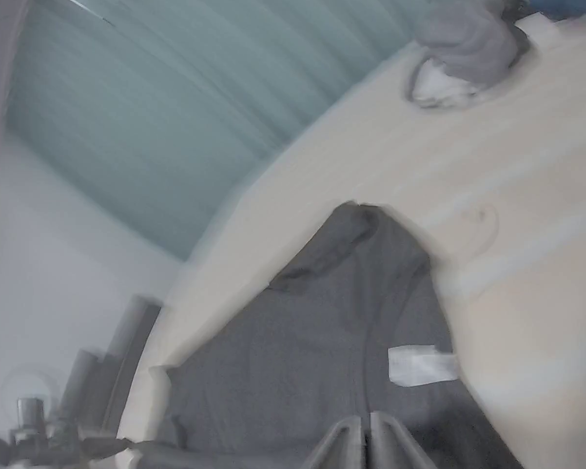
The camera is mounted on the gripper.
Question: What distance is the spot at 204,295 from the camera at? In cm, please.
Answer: Approximately 52.6 centimeters.

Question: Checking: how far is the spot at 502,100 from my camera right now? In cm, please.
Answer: It's 20.6 centimeters away.

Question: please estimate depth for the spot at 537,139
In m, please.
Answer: Roughly 0.143 meters.

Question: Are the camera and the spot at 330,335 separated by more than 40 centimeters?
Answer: No

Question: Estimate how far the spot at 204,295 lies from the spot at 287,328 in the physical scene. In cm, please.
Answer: Roughly 35.8 centimeters in a straight line.

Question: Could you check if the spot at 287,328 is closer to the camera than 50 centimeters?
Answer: Yes

